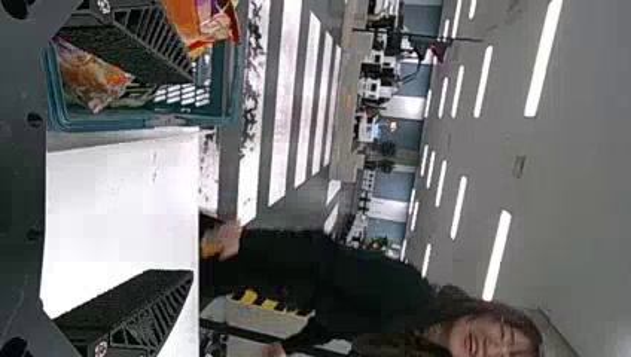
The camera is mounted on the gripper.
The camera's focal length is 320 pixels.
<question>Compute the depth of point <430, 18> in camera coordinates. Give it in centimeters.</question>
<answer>1278.1 cm</answer>
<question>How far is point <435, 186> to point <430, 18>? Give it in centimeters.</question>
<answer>759.5 cm</answer>
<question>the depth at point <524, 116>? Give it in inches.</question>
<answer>152.7 in</answer>
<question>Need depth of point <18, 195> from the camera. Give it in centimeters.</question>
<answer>11.8 cm</answer>
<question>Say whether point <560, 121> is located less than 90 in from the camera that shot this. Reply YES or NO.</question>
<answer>NO</answer>
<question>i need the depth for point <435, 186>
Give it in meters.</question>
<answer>9.218 m</answer>
